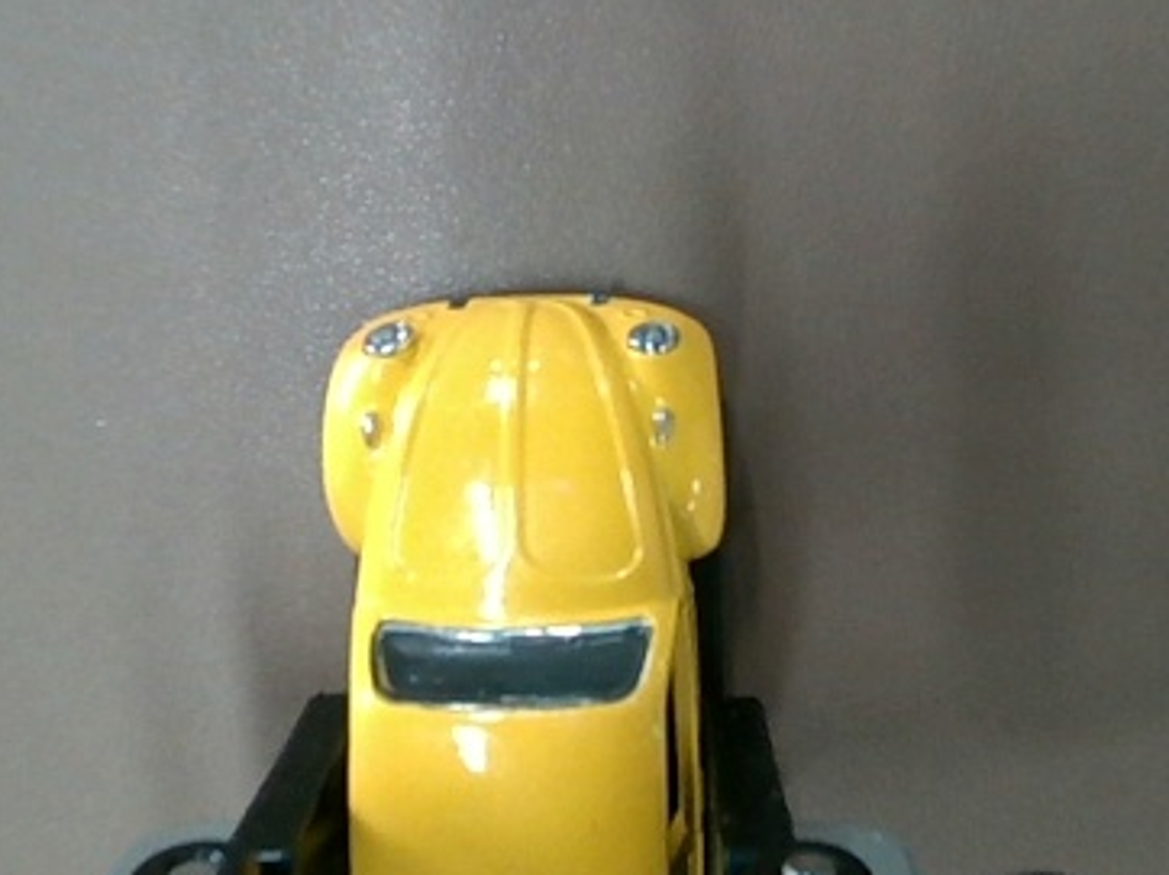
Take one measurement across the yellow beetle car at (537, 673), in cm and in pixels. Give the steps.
Real span: about 3.7 cm
Endpoints: (350, 673), (695, 673)
Span in the image = 695 - 350 = 345 px
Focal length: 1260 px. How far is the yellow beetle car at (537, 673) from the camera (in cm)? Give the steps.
Depth = focal length * real span / span in the image = 1260 * 3.7 / 345 = 13.5 cm
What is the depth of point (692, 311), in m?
0.160
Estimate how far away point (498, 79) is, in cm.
16.0
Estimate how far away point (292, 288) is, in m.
0.164
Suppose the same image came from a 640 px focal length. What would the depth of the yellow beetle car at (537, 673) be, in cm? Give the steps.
Depth = focal length * real span / span in the image = 640 * 3.7 / 345 = 6.9 cm
